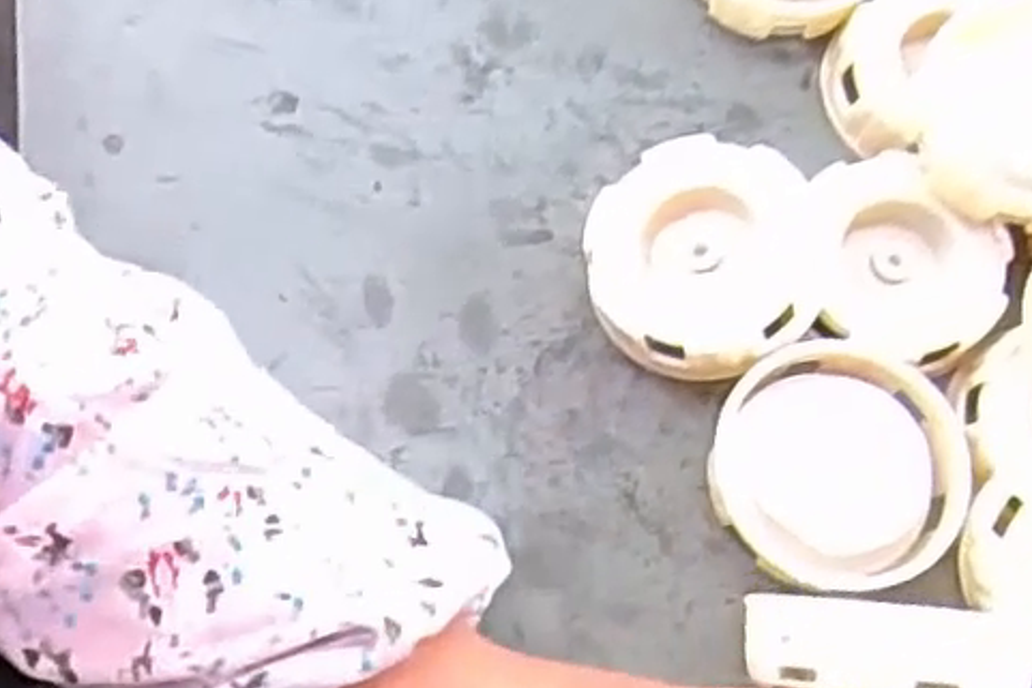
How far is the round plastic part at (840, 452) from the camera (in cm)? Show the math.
Opposite edges: (706, 466), (972, 466)
True size ~ 6.9 cm
Size in pixels = 972 - 706 = 266 px
Focal length ~ 1250 px
Depth = focal length * true size / size in pixels = 1250 * 6.9 / 266 = 32.4 cm
